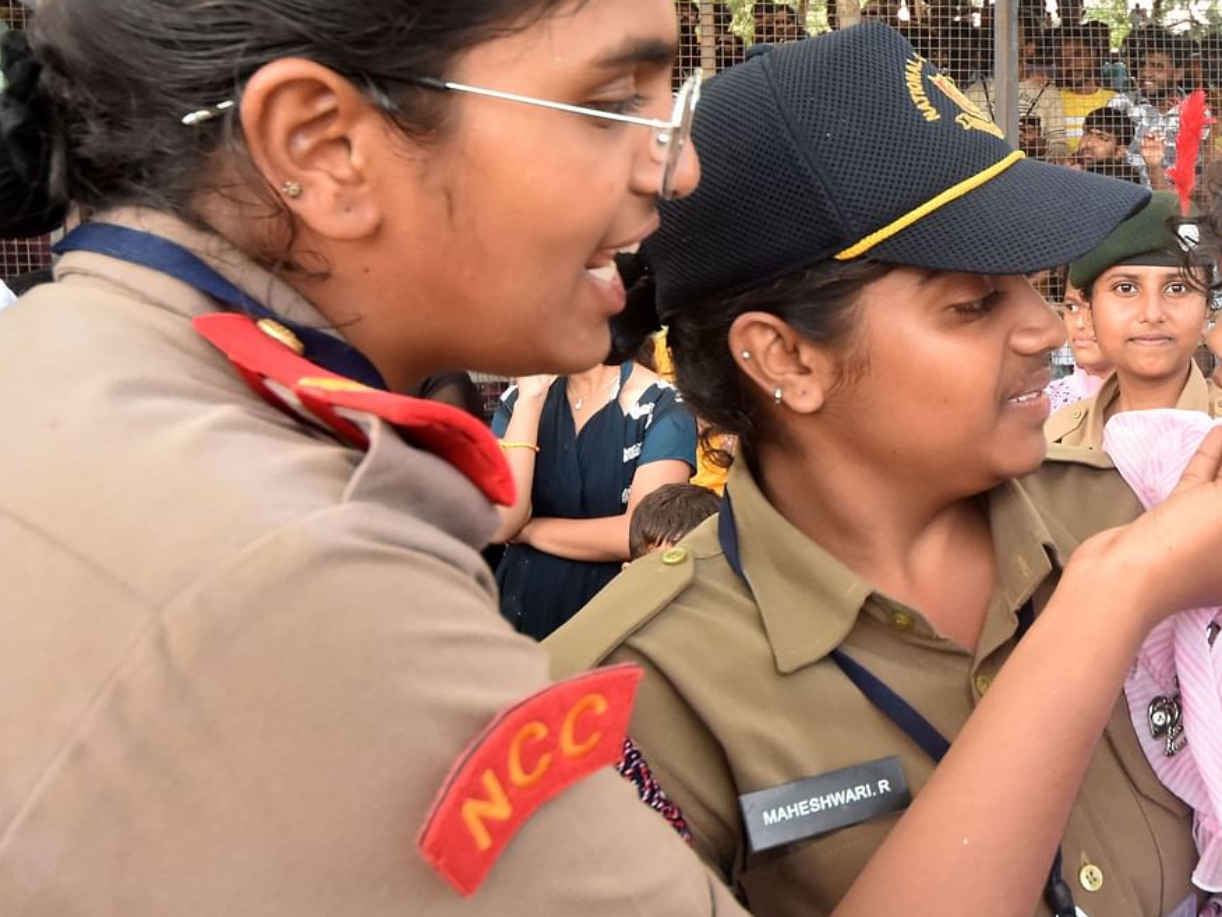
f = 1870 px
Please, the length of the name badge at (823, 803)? 6.6 centimeters.
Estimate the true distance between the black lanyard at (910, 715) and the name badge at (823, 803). 6.2 centimeters.
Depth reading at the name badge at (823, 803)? 73.8 centimeters.
